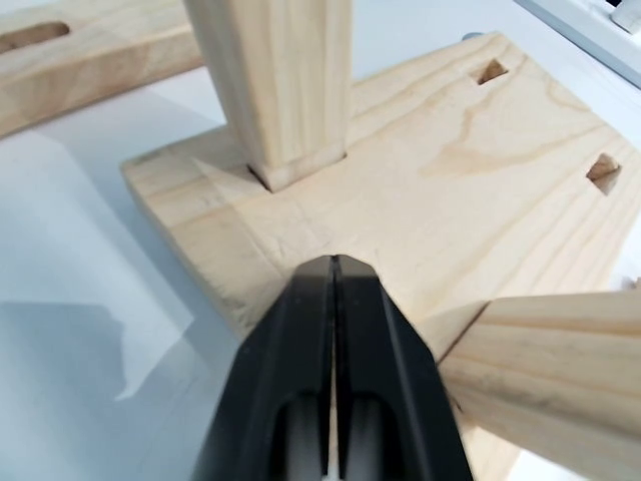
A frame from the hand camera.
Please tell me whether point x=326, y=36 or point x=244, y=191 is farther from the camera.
Point x=244, y=191.
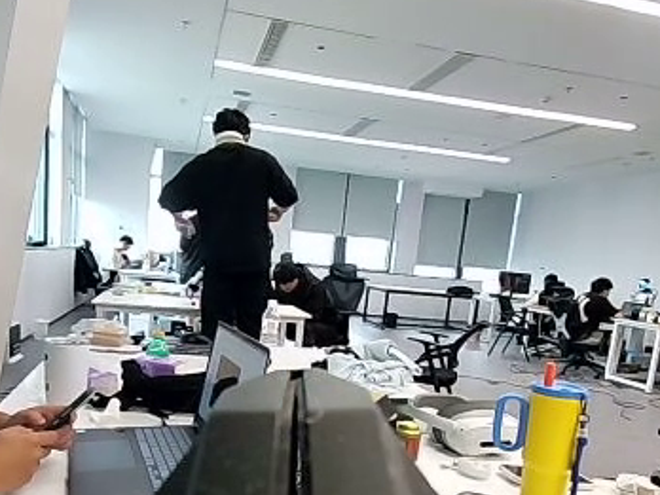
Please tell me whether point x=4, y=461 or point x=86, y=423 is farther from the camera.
Point x=86, y=423.
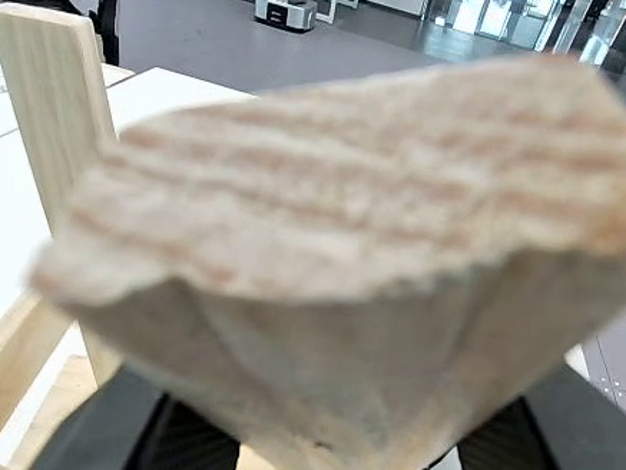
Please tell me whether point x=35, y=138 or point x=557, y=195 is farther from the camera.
Point x=35, y=138.
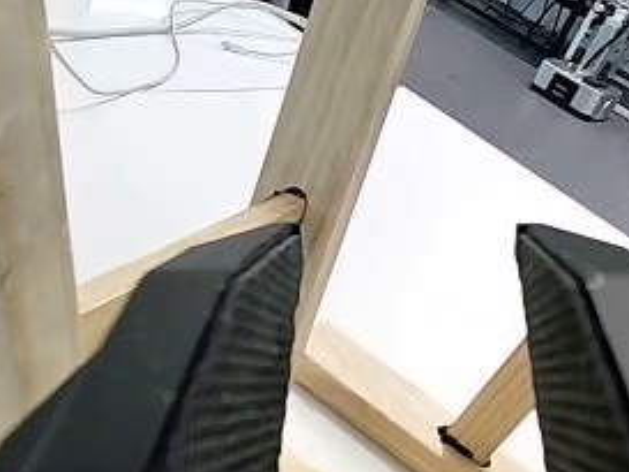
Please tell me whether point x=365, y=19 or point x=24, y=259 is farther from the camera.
Point x=365, y=19.
